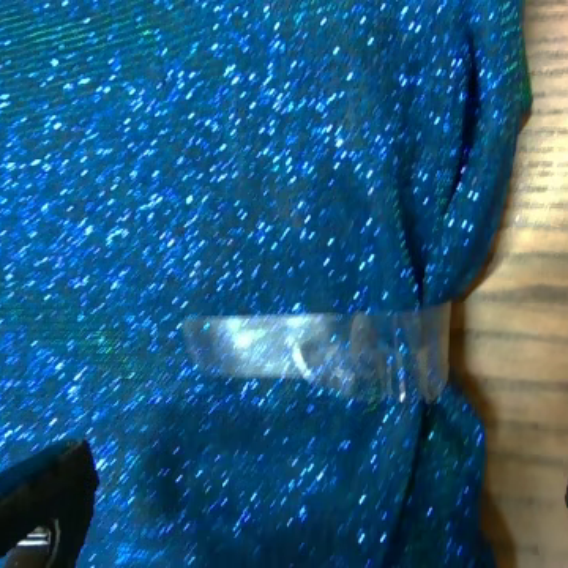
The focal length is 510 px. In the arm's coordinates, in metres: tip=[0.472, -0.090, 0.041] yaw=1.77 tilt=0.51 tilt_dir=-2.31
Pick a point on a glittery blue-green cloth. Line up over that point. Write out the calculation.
Glittery blue-green cloth: pixel (141, 163)
Spot straight below the gripper: (383, 410)
Error right in the image ≈ -0.079 m
Error up in the image ≈ 0.071 m
Image right, in the arm's axes = (cos(yaw), sin(yaw)) = (cos(1.77), sin(1.77)) = (-0.198, 0.980)
Image up, in the arm's axes = (-sin(yaw), cos(yaw)) = (-0.980, -0.198)
Move = error right · image right + error up · image up = -0.079 · (-0.198, 0.980) + 0.071 · (-0.980, -0.198) = (-0.054, -0.091) m
New position = tip + move = (0.472, -0.090) + (-0.054, -0.091) = (0.418, -0.181) m
Length of the move = √((-0.054)² + (-0.091)²) = 0.106 m
Lined up before the move (within 0.02 m)? 0.106 ≥ 0.02, so no
